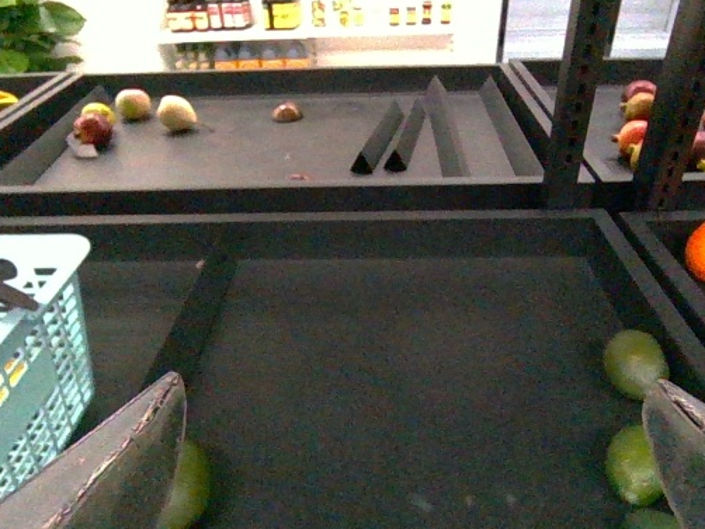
gripper lateral delta to the basket located at x=3, y=348 (cm; count right as positive):
-29.6
measured depth of the basket located at x=3, y=348 (cm):
43.6
